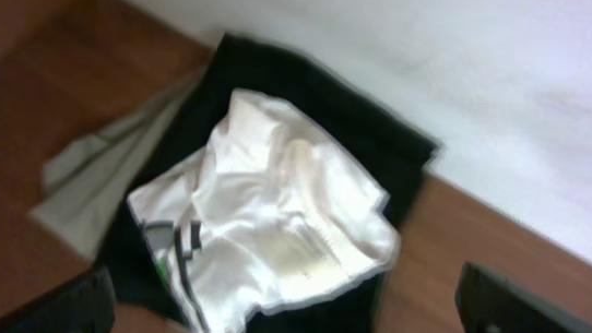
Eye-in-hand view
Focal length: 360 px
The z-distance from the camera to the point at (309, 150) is 12.3 inches.
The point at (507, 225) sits 16.8 inches from the camera.
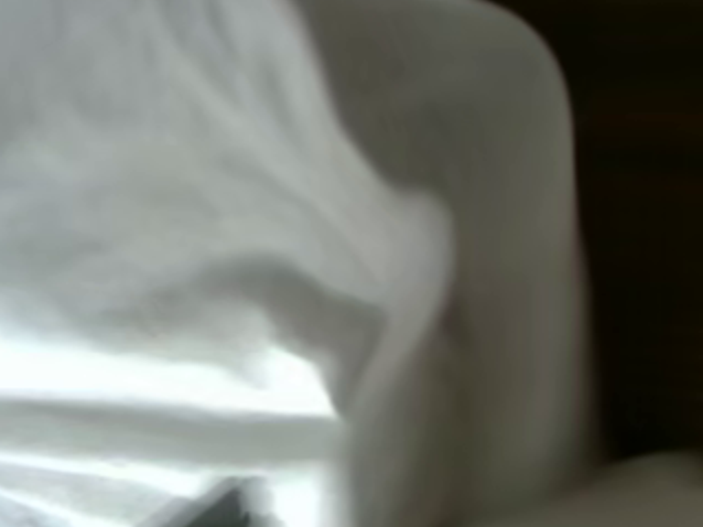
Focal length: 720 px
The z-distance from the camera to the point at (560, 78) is 2.9 inches.
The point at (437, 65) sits 3.2 inches from the camera.
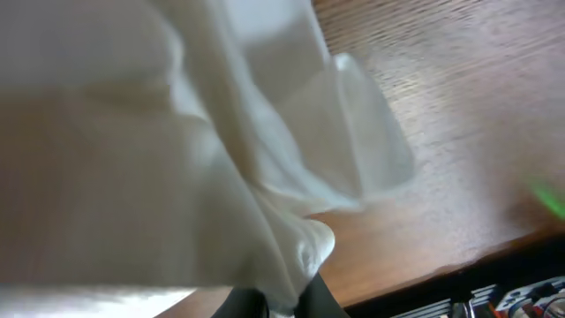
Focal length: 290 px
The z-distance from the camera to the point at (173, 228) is 4.7 inches.
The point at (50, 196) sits 4.3 inches from the camera.
